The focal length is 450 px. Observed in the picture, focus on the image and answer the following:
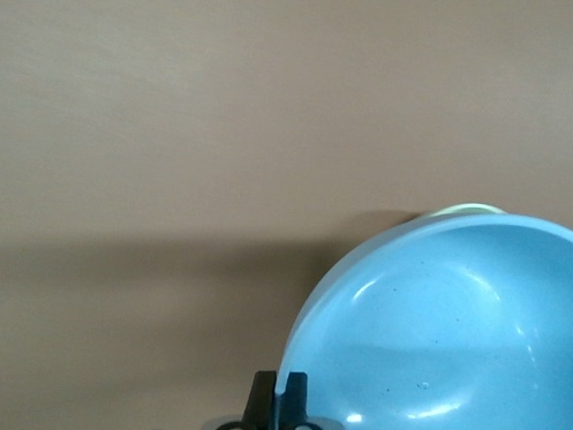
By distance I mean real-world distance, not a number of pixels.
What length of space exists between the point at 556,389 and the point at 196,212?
24.5 cm

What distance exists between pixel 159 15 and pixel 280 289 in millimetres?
213

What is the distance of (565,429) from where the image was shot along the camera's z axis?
0.158 metres

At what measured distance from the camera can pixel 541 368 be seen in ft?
0.555

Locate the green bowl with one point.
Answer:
(462, 211)

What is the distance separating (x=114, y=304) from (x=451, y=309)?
236 millimetres

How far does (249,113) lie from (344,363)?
207mm

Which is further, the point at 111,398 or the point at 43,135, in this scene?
the point at 111,398

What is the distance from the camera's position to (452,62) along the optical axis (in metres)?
0.372

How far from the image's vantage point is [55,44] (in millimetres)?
290

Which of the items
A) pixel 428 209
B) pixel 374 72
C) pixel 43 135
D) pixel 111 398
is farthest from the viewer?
pixel 428 209

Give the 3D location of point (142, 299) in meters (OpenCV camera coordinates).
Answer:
(-0.103, 0.061, 0.324)

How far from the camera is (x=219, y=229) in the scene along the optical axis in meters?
0.334

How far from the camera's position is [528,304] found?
171 millimetres

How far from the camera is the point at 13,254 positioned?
0.975 ft

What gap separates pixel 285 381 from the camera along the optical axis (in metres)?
0.146

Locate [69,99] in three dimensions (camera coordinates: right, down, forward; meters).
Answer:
(-0.139, -0.074, 0.295)

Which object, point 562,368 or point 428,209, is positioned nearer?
point 562,368
